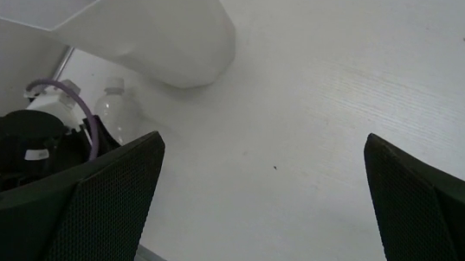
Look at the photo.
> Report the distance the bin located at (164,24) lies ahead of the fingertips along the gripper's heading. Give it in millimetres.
243 millimetres
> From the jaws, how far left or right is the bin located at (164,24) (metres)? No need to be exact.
left: 0.13 metres
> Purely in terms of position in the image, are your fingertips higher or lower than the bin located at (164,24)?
lower
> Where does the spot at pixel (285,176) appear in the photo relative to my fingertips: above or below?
below
